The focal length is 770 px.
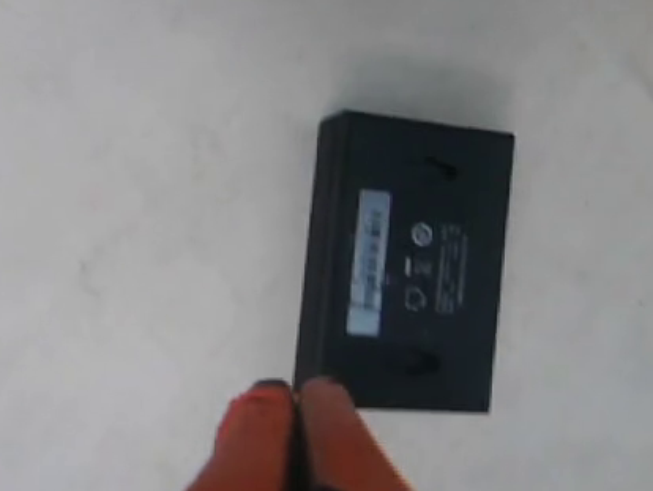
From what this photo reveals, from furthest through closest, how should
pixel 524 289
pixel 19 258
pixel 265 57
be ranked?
pixel 524 289 → pixel 265 57 → pixel 19 258

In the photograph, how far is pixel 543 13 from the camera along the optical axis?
0.25m

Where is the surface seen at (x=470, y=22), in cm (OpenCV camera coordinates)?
(4.5, -6.9, 24.4)

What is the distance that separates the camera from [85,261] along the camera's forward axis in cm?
20.8

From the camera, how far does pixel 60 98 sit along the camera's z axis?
20.5 centimetres

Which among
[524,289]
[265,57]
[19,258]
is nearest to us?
[19,258]

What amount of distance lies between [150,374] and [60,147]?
6.7 cm

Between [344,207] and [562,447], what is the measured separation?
0.11 meters

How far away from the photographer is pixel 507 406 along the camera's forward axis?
250mm

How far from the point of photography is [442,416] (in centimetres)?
24.3

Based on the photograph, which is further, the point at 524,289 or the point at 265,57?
the point at 524,289

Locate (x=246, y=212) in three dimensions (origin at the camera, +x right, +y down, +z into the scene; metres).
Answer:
(-0.023, -0.010, 0.222)

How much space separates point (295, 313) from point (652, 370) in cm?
12.6

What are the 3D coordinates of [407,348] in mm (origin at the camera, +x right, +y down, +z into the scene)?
(22, 28, 214)

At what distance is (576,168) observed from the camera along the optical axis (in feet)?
0.84

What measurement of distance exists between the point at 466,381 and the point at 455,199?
5.1 centimetres

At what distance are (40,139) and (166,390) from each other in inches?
3.01

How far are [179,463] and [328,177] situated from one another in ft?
0.29

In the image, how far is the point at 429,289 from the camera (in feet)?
0.71

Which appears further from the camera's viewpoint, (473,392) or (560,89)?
(560,89)

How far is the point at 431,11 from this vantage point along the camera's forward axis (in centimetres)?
24.0

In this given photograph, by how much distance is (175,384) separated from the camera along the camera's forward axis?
0.709ft

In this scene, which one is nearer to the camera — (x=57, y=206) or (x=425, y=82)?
(x=57, y=206)
